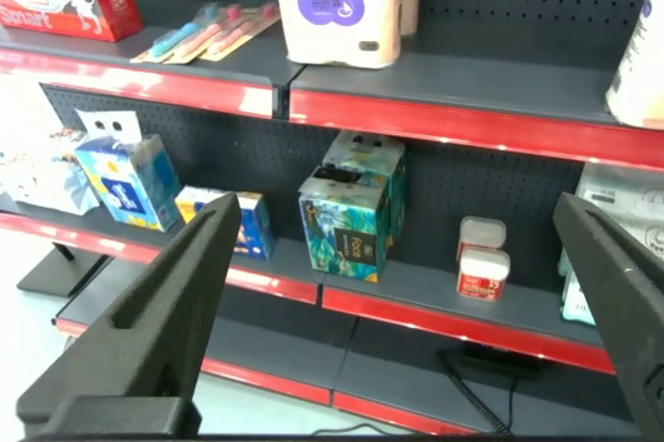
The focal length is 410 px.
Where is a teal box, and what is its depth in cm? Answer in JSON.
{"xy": [342, 195], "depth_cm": 65.8}
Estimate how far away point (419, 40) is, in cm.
60.1
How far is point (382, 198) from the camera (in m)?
0.681
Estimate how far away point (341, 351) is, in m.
1.015
